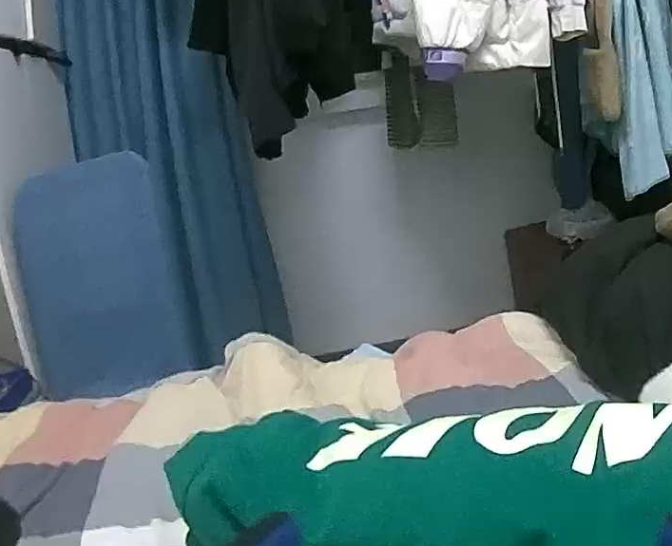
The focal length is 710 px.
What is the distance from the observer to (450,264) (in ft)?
8.745

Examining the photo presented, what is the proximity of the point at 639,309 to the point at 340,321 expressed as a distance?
7.010 ft

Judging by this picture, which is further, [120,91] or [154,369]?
[120,91]

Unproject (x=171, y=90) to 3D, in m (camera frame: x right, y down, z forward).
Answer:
(-0.564, -0.612, 2.274)

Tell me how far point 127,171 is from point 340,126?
3.590 feet

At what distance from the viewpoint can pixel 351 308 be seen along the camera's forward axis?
2.666 metres

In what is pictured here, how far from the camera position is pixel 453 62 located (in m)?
1.212

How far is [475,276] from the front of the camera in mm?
2683

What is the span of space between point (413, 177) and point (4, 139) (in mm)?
1497

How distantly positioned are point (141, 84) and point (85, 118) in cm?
21.6

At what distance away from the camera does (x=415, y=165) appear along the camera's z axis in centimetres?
255.7

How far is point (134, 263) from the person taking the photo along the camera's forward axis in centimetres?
156.7

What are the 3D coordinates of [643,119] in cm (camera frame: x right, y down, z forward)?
(60.5, -32.8, 131.1)

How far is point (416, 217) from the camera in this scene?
261.0 cm

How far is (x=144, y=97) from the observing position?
2.228 metres

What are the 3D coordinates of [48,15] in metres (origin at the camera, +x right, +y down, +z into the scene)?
(-0.885, -0.776, 1.893)

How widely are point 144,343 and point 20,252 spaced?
1.207 feet

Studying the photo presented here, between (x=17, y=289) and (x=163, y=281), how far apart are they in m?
0.354

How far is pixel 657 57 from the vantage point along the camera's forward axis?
50.60 inches
